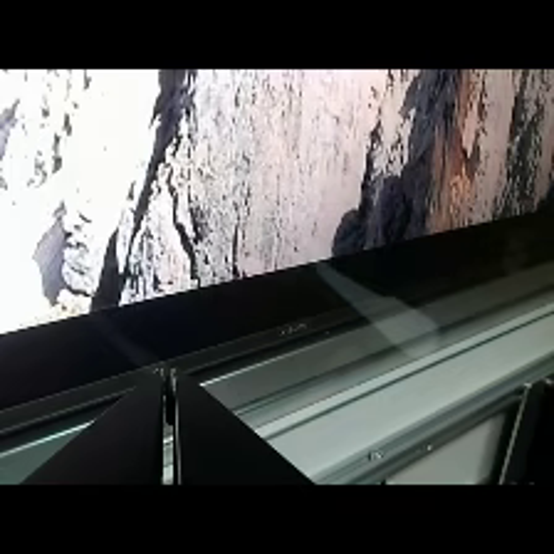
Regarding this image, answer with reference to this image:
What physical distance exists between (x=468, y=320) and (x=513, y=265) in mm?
48

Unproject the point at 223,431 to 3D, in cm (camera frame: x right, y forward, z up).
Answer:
(-0.7, 11.9, -2.9)

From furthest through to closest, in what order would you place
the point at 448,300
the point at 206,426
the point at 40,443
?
1. the point at 448,300
2. the point at 40,443
3. the point at 206,426

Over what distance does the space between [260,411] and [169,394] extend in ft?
0.56

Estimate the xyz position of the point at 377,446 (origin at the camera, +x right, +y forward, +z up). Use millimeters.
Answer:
(74, 368, -99)

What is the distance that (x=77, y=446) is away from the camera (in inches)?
4.35

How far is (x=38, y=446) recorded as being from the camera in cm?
24.6

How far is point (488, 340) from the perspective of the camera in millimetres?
397

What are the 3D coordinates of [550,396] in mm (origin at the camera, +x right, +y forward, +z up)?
(225, 458, -85)

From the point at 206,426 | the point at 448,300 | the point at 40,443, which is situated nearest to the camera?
the point at 206,426

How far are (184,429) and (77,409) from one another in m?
0.14

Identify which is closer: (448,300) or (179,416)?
(179,416)

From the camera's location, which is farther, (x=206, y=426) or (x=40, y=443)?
(x=40, y=443)

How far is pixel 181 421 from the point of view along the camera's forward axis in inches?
4.92

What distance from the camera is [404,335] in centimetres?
34.9

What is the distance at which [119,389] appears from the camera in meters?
0.26

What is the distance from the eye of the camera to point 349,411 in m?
0.34

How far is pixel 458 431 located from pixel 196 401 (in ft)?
1.05

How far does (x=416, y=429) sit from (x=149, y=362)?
19.8cm

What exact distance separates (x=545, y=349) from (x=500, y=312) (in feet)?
0.26

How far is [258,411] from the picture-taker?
304 mm

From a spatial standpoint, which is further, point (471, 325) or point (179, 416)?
point (471, 325)

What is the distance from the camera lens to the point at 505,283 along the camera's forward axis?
1.268ft
